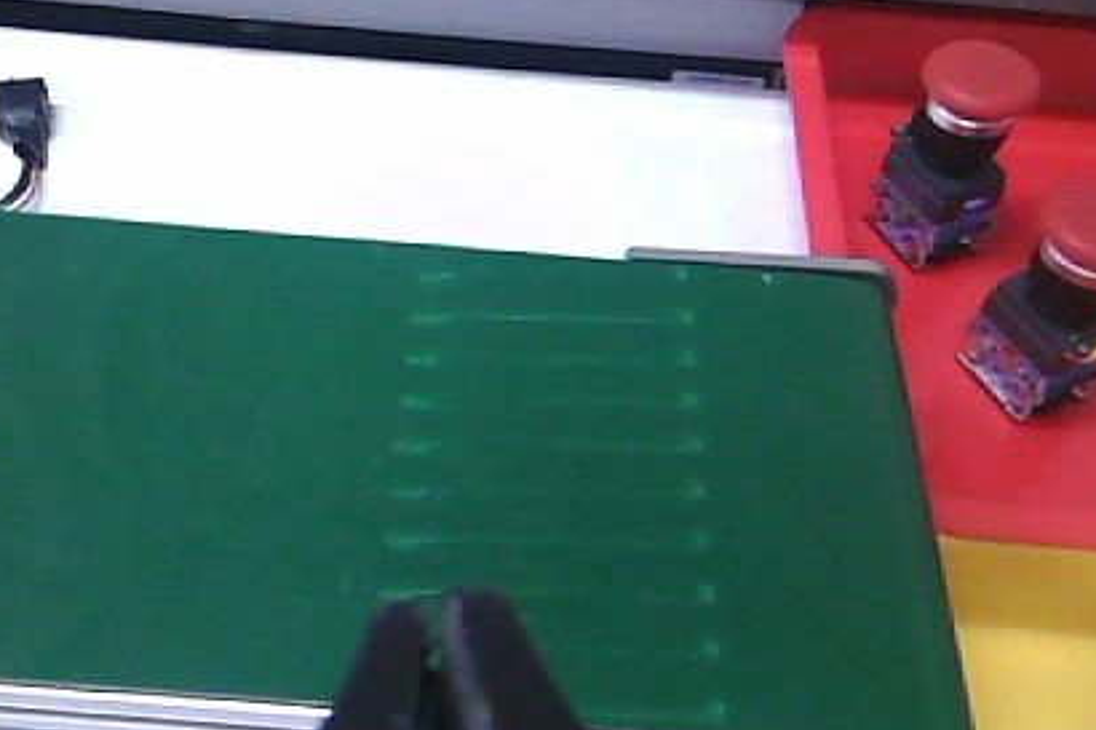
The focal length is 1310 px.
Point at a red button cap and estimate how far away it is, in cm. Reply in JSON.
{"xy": [979, 78], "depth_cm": 43.2}
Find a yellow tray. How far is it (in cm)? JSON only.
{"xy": [1086, 640], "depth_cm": 38.3}
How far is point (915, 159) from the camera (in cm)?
45.9
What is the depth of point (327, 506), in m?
0.33
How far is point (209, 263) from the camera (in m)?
0.38
